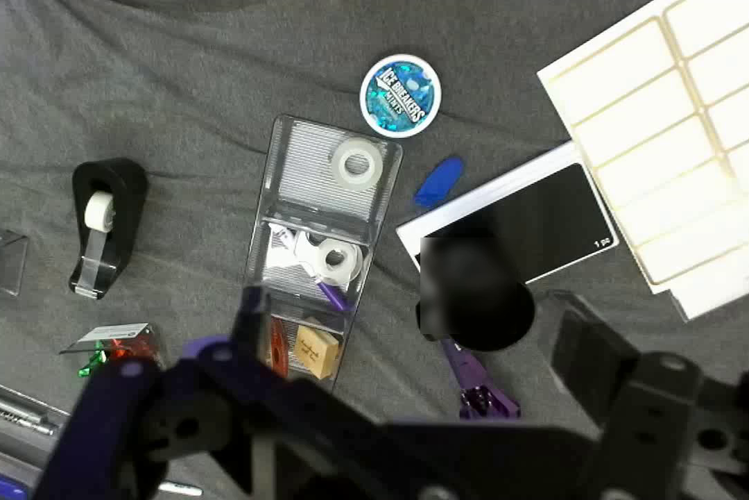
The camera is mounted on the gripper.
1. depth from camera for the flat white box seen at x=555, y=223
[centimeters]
approximately 54.6 centimeters
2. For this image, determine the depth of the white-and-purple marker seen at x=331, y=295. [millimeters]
approximately 597 millimeters
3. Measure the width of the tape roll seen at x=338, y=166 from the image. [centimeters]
approximately 5.5 centimeters
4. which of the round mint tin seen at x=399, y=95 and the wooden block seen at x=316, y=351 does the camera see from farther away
the wooden block
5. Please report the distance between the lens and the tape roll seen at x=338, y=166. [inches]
approximately 21.4 inches
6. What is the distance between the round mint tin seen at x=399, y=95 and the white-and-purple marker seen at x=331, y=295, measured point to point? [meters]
approximately 0.235 meters
